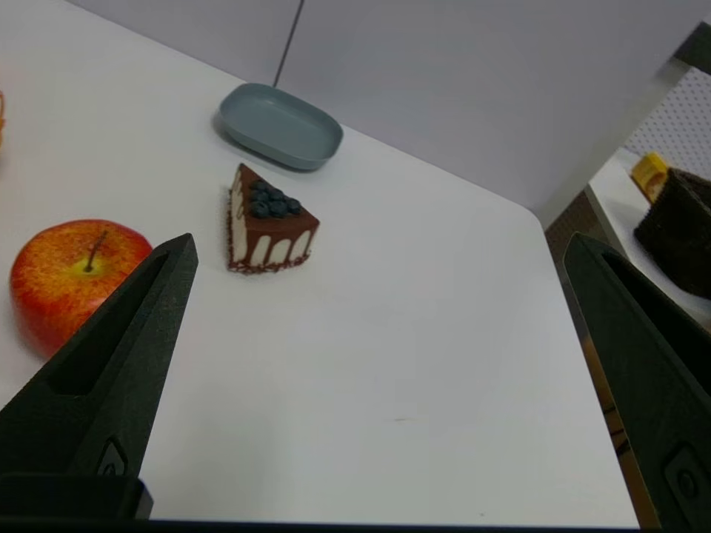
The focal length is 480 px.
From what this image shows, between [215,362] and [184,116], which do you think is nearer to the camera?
[215,362]

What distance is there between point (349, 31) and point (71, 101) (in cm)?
31.3

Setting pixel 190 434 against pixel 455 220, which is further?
pixel 455 220

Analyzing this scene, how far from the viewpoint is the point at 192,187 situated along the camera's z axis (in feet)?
1.40

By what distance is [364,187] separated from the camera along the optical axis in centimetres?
54.7

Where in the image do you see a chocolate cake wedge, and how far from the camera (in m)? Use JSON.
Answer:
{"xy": [265, 220], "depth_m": 0.365}

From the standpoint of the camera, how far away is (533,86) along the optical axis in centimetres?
58.1

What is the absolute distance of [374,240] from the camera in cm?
48.3

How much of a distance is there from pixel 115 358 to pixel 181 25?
620 millimetres

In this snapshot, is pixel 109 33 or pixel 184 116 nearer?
pixel 184 116

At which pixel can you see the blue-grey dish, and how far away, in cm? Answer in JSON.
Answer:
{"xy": [280, 125], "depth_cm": 55.8}

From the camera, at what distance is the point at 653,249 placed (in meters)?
0.75

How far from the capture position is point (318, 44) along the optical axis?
578 millimetres

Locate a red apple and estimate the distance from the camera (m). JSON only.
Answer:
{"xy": [70, 275], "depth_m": 0.239}

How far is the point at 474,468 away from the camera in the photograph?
0.34 meters

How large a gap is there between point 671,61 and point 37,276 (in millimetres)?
644

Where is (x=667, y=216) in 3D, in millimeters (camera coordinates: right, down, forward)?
(466, -75, 731)

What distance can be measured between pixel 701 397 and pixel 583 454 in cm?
37.2

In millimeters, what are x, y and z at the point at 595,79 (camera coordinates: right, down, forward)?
(278, -218, 567)

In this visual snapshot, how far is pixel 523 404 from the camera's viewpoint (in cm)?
40.7
